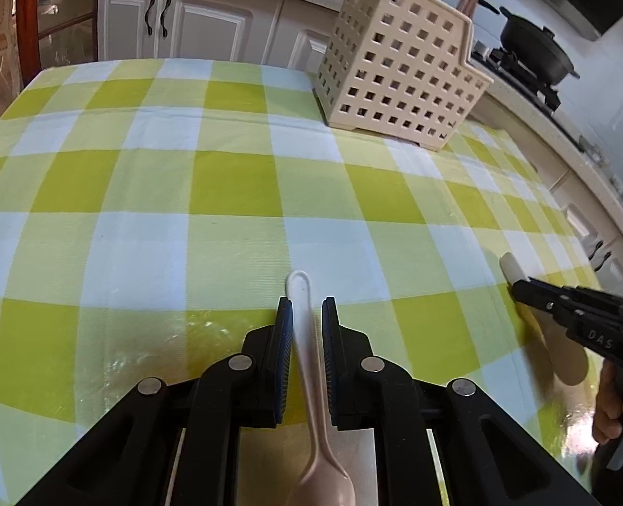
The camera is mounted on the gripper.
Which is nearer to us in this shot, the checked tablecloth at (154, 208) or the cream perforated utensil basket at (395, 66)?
From the camera's viewpoint, the closer of the checked tablecloth at (154, 208) and the cream perforated utensil basket at (395, 66) is the checked tablecloth.

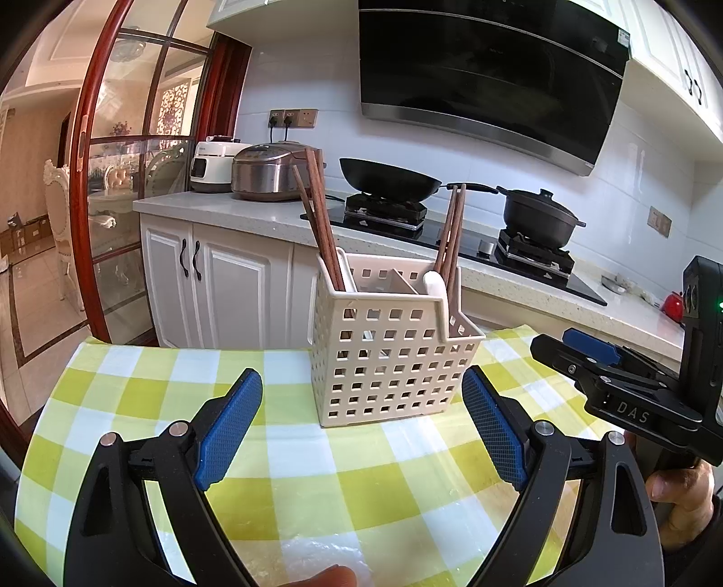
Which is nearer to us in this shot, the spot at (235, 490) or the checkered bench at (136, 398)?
From the camera's viewpoint, the closer of the spot at (235, 490) and the checkered bench at (136, 398) is the spot at (235, 490).

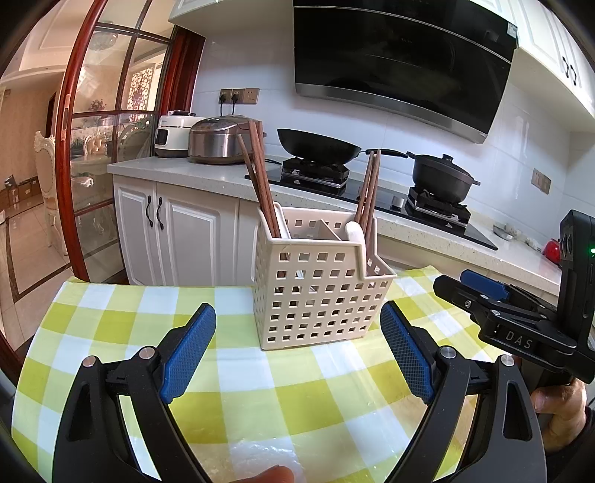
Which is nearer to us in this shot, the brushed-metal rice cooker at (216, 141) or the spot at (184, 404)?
From the camera's viewpoint, the closer of the brushed-metal rice cooker at (216, 141) and the spot at (184, 404) is the spot at (184, 404).

